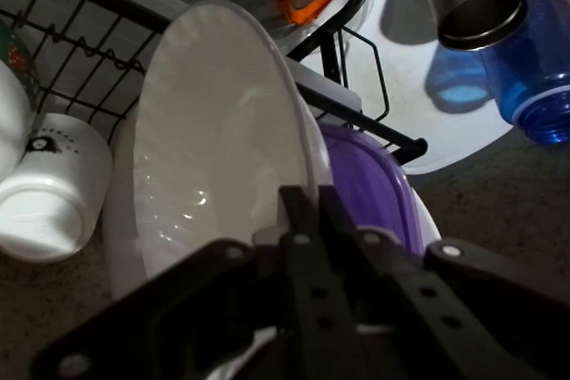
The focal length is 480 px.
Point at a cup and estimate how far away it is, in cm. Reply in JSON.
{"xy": [43, 205], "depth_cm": 33.9}
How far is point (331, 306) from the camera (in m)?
0.094
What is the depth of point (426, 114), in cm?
71.6
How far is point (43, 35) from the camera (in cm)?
34.3
